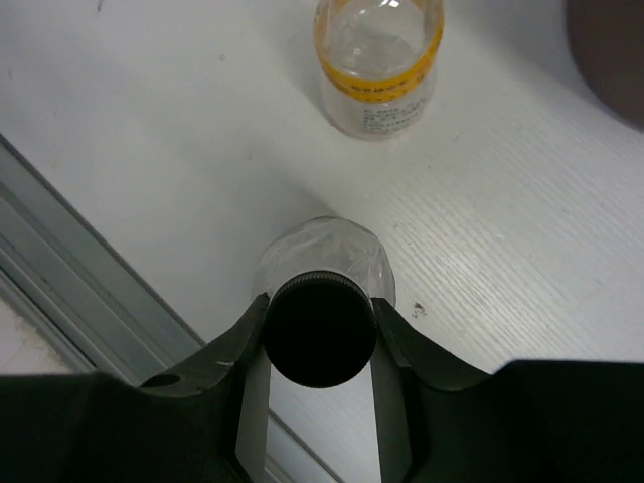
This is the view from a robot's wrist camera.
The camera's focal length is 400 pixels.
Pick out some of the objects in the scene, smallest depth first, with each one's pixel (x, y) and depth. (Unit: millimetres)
clear bottle with yellow label: [376, 57], 159 mm
dark brown round object: [606, 37], 199 mm

